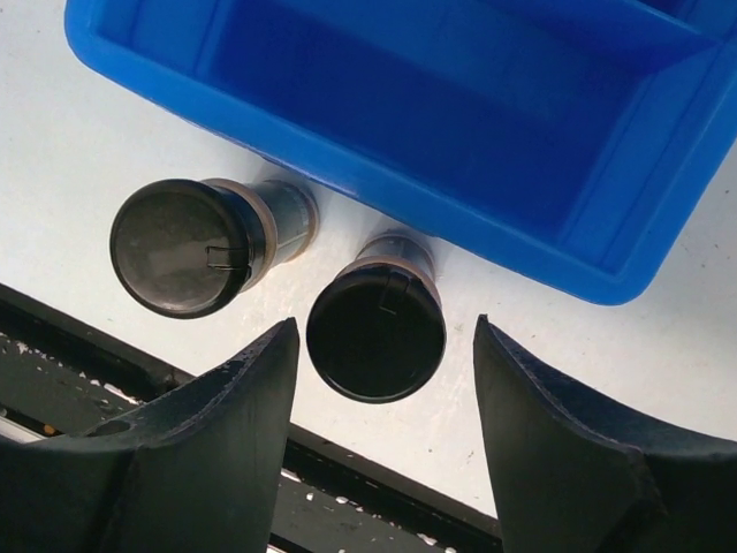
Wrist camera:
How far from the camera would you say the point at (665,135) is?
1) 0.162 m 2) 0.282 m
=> 1)
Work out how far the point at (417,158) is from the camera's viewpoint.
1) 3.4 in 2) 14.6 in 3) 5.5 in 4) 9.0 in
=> 4)
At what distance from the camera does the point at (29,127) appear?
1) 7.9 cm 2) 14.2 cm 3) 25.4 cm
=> 3)
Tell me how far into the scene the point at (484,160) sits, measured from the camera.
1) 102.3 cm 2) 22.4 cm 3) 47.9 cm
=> 2)
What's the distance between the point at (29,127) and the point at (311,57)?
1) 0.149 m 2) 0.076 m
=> 1)
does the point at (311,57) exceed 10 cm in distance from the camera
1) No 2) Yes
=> 2)
